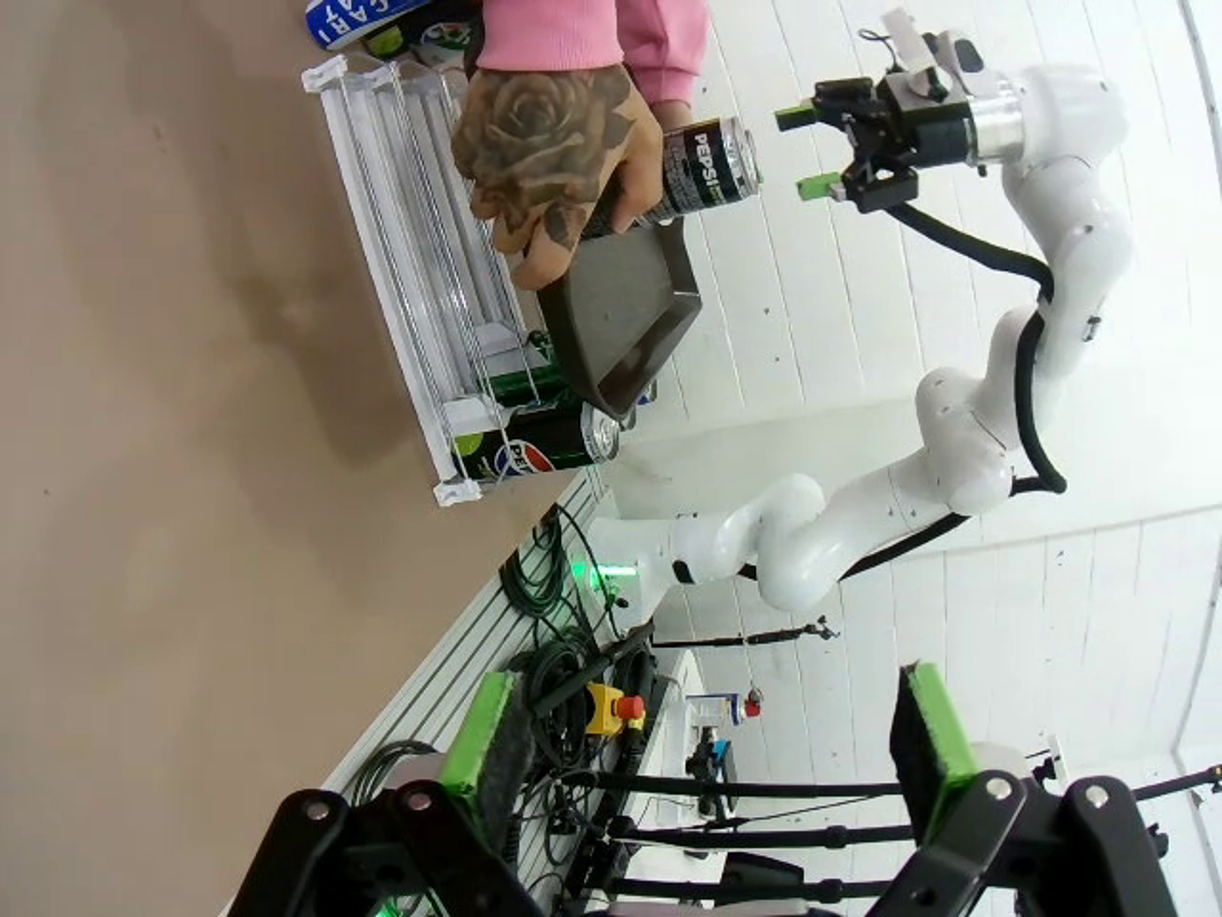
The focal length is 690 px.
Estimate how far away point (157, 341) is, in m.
0.332
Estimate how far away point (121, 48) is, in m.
0.289
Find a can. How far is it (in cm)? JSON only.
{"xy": [566, 434], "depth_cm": 52.8}
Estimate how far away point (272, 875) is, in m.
0.079
